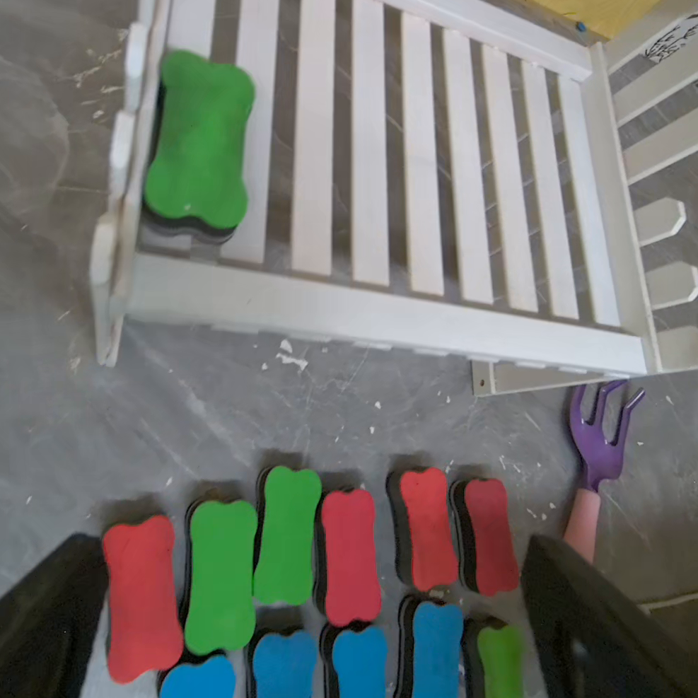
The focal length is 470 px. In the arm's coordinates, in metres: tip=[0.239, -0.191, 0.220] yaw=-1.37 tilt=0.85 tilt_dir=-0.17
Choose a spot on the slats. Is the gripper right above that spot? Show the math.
Slats: pixel (421, 139)
Going straight down, the gripper lands at: (170, 490)
Gap right in the image ≈ 0.103 m
Gap up in the image ≈ 0.172 m
Image right, in the arm's axes = (cos(yaw), sin(yaw)) = (cos(-1.37), sin(-1.37)) = (0.199, -0.980)
Image up, in the arm's axes = (-sin(yaw), cos(yaw)) = (0.980, 0.199)
Move = gap right * image right + gap up * image up = 0.103 * (0.199, -0.980) + 0.172 * (0.980, 0.199) = (0.189, -0.067) m
Goal = tip + move = (0.239, -0.191) + (0.189, -0.067) = (0.428, -0.258) m
Distance to move = sqrt(0.189^2 + (-0.067)^2) = 0.201 m
Lined up (within 0.02 m)? 0.201 >= 0.02, so no
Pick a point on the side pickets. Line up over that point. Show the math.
Side pickets: pixel (124, 139)
Going straight down, the gripper lands at: (170, 490)
Gap right in the image ≈ -0.044 m
Gap up in the image ≈ 0.111 m
Image right, in the arm's axes = (cos(yaw), sin(yaw)) = (cos(-1.37), sin(-1.37)) = (0.199, -0.980)
Image up, in the arm's axes = (-sin(yaw), cos(yaw)) = (0.980, 0.199)
Move = gap right * image right + gap up * image up = -0.044 * (0.199, -0.980) + 0.111 * (0.980, 0.199) = (0.100, 0.065) m
Goal = tip + move = (0.239, -0.191) + (0.100, 0.065) = (0.339, -0.126) m
Distance to move = sqrt(0.100^2 + 0.065^2) = 0.119 m
Already lined up (within 0.02 m)? 0.119 >= 0.02, so no
